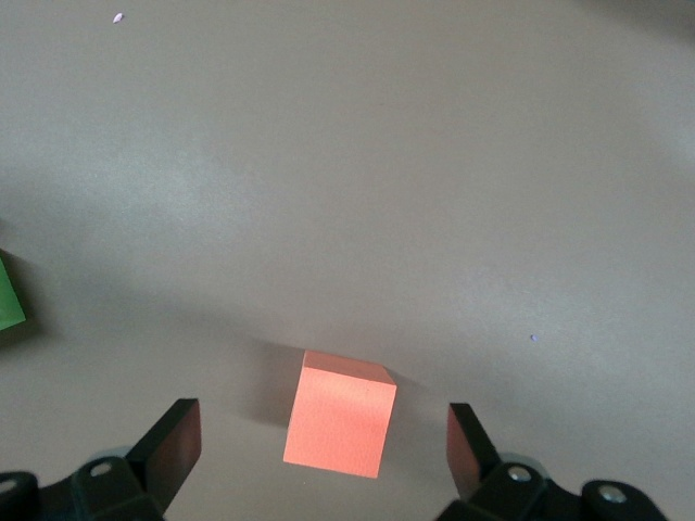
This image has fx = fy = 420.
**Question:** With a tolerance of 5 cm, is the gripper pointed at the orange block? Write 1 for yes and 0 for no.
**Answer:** 1

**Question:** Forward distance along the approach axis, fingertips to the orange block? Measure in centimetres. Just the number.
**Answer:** 9.3

